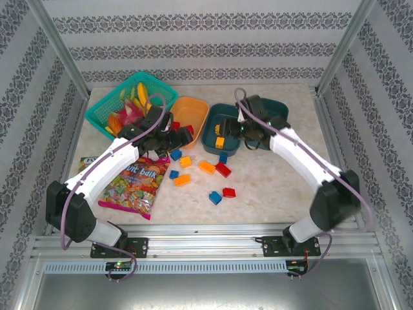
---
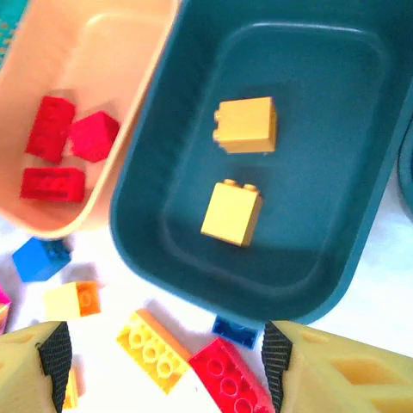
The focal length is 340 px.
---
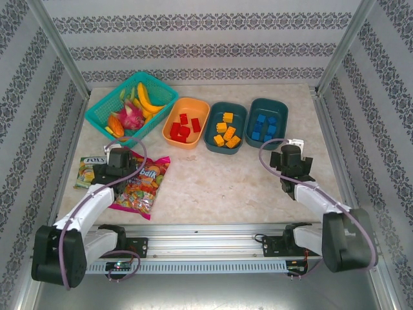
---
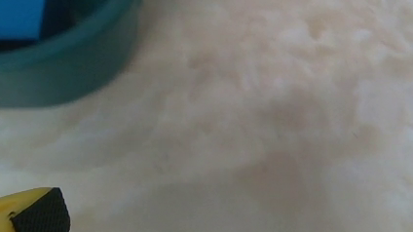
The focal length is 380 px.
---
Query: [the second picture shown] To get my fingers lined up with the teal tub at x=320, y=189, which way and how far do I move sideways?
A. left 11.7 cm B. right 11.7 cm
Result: B
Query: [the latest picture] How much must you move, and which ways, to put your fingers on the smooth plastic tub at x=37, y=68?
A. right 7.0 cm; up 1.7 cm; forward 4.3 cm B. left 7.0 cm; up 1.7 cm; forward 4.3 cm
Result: B
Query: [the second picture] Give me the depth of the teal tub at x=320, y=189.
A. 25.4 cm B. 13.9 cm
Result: A
